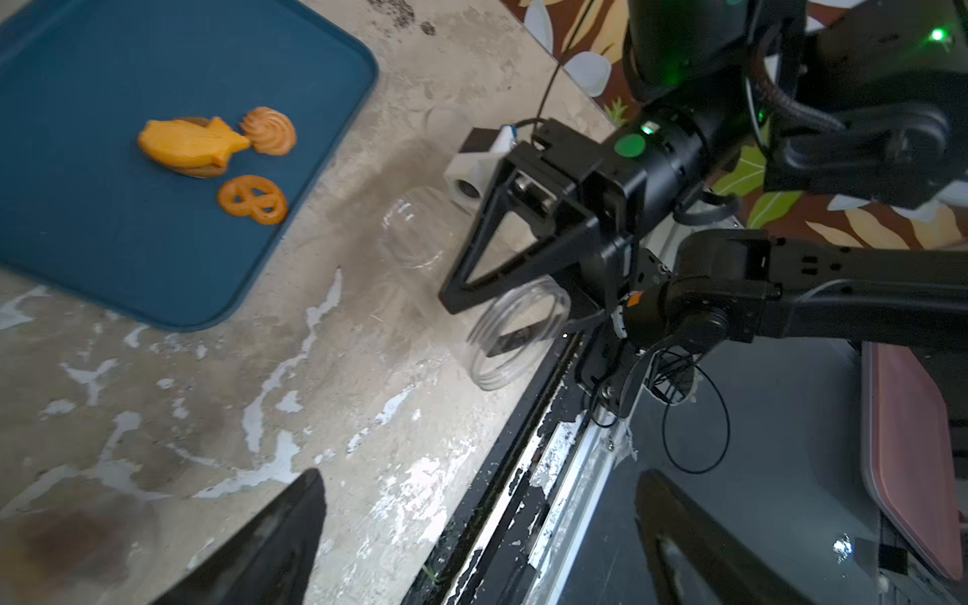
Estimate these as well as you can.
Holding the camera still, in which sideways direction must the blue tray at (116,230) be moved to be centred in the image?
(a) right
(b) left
(a)

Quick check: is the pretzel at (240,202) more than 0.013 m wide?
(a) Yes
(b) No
(a)

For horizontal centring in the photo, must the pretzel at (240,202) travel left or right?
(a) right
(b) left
(a)

